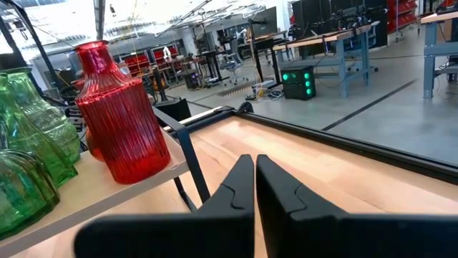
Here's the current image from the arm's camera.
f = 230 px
Input: To pick up the red vase located at <118, 118>, how wide is it across? Report lengths in millimeters.
Output: 58
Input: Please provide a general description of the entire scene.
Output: The photo shows a red ribbed glass vessel and several green glass vessels on a light-coloured shelf at the left, above a pale wooden surface. Dark gripper fingers extend into view from the bottom edge. Behind them is a spacious workshop-like room with workbenches, monitors and a grey floor.
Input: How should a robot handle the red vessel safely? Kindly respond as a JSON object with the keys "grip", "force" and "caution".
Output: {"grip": "close the fingers evenly around the body or the narrower neck", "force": "gentle but secure", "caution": "it appears to be glass, so avoid knocking it against its neighbours and set it down slowly and upright"}
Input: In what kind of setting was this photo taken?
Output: The photo was taken indoors in a large workshop or laboratory space.
Input: How long do you think the red vase located at <118, 118> is? Report lengths in millimeters.
Output: 126
